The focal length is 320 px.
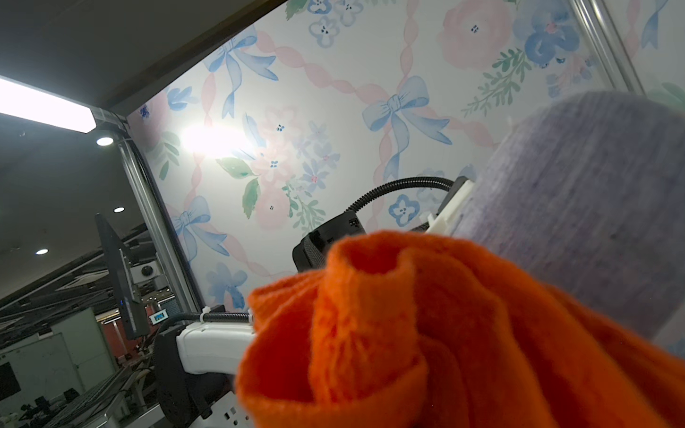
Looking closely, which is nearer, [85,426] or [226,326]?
[226,326]

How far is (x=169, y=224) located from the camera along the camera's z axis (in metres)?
0.789

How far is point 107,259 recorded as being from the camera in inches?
26.84

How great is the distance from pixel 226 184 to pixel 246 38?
0.305m

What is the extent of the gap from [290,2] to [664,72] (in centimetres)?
71.1

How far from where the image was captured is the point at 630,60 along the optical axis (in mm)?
560

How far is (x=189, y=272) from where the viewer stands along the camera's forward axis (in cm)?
78.4

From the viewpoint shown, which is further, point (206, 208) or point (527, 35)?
point (206, 208)

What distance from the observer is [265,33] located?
0.708 meters

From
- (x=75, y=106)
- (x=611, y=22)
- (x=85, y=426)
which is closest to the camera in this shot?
(x=85, y=426)

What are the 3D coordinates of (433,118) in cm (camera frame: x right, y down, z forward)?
(19.1, -18.4, 65.3)

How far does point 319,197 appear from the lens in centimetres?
70.0

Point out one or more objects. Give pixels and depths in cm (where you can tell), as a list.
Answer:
- eyeglass case (615,211): 7.6 cm
- orange cloth (467,378)

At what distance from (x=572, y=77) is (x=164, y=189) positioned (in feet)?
3.048

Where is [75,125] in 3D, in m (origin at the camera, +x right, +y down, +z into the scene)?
(-0.539, -0.166, 0.682)

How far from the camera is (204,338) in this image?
1.231ft

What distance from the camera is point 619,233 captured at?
0.250 feet
